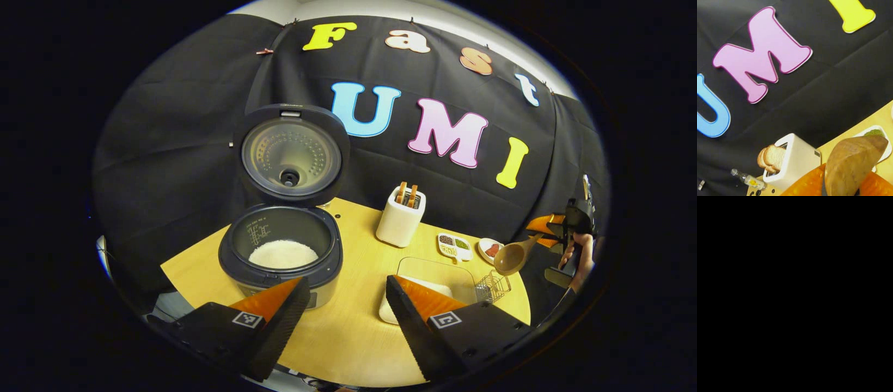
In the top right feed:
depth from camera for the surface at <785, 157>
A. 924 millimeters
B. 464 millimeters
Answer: B.
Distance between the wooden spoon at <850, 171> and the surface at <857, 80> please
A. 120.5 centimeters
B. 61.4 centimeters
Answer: B.
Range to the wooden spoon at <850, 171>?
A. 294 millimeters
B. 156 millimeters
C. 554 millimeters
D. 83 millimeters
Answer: D.
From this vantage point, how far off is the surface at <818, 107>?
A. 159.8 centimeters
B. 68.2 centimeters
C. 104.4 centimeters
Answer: B.
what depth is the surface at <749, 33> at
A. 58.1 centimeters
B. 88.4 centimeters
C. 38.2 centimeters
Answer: A.
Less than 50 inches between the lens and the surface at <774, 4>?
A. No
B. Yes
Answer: B.
